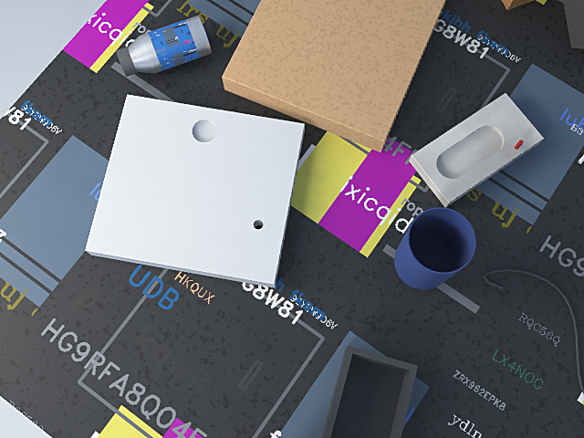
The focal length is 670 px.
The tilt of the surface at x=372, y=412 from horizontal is 0°.
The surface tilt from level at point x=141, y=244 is 0°.
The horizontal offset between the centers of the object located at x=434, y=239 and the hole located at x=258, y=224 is 17.5 cm.
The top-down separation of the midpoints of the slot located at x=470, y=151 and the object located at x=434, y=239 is 12.9 cm.
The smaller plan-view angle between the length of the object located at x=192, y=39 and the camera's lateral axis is 22°.
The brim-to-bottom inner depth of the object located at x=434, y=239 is 9.3 cm.
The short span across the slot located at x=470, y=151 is 3.3 cm.
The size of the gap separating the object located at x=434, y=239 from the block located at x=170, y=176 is 11.7 cm.
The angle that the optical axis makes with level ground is 74°.
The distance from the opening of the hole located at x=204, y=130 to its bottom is 0.4 cm.
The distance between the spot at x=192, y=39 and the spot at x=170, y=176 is 15.3 cm.
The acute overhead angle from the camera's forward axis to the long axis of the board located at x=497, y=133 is 57°.
